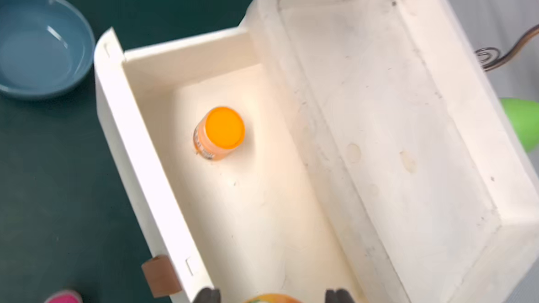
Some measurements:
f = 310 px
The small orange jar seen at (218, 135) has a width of 4.2 cm.
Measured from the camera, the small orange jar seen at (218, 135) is 23.5 cm away.
